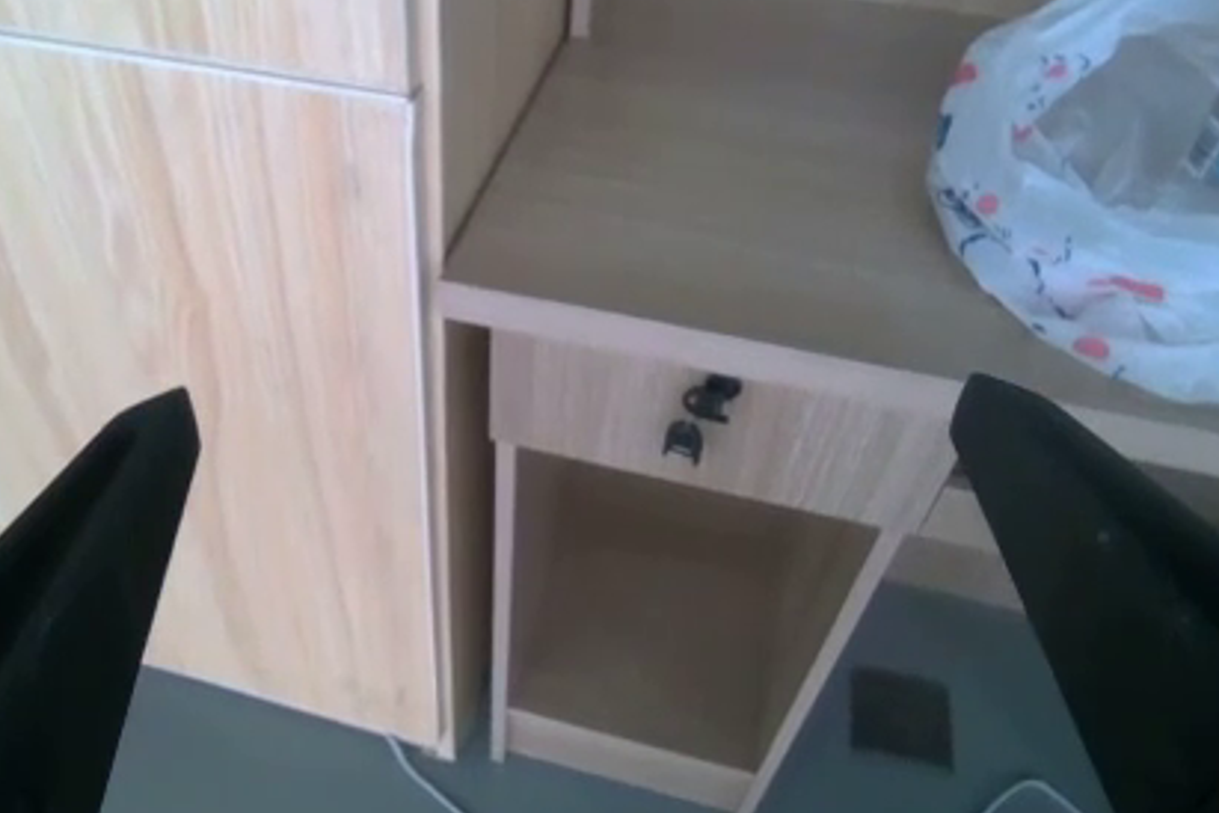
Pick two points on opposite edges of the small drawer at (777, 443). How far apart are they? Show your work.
Real size ≈ 28.5 cm
Opposite edges: (494, 382), (943, 479)
Size in the image = √((943 − 494)² + (479 − 382)²) = 459 px
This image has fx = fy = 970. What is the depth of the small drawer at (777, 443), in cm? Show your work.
Distance from the camera = focal length × real size / size in the image = 970 × 28.5 / 459 = 60.2 cm
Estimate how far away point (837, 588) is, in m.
0.764
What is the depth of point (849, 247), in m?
0.600
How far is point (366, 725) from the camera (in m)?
1.029
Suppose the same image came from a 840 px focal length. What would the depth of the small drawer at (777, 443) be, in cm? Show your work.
Distance from the camera = focal length × real size / size in the image = 840 × 28.5 / 459 = 52.2 cm
